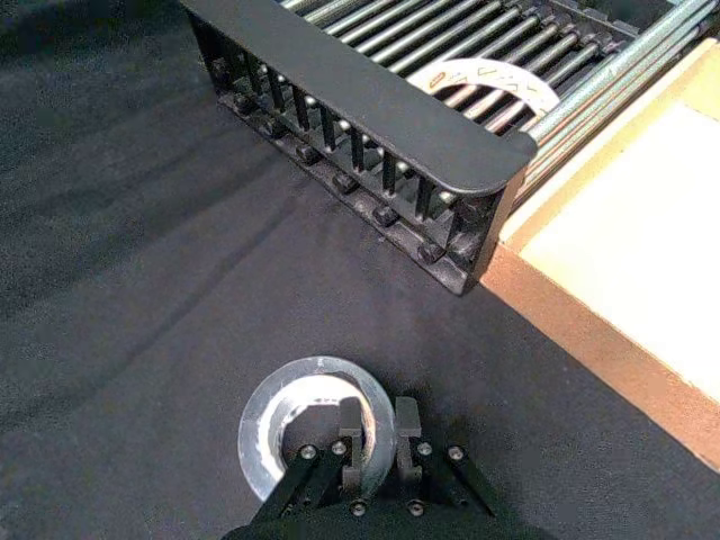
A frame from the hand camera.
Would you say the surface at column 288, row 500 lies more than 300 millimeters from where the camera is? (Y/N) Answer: N
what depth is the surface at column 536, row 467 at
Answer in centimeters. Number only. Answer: 18
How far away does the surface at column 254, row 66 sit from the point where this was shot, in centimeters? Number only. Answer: 27
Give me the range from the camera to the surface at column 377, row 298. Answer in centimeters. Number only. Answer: 22
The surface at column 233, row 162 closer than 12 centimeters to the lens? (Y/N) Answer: N
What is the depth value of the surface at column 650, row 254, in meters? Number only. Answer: 0.23
